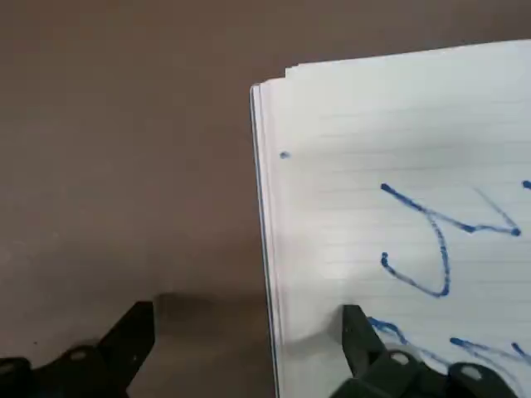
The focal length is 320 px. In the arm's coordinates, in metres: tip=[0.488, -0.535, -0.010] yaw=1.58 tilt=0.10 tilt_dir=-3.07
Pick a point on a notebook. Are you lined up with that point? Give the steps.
Notebook: pixel (393, 157)
Where the gripper would land: (249, 307)
Gap right in the picture ≈ 0.062 m
Gap up in the picture ≈ 0.070 m
Picture right, in the arm's axes = (cos(yaw), sin(yaw)) = (cos(1.58), sin(1.58)) = (-0.009, 1.000)
Picture up, in the arm's axes = (-sin(yaw), cos(yaw)) = (-1.000, -0.009)
Move = gap right · picture right + gap up · picture up = 0.062 · (-0.009, 1.000) + 0.070 · (-1.000, -0.009) = (-0.071, 0.061) m
Target = tip + move = (0.488, -0.535) + (-0.071, 0.061) = (0.417, -0.474) m
Distance to move = √((-0.071)² + 0.061²) = 0.094 m
Lined up (within 0.02 m)? 0.094 ≥ 0.02, so no
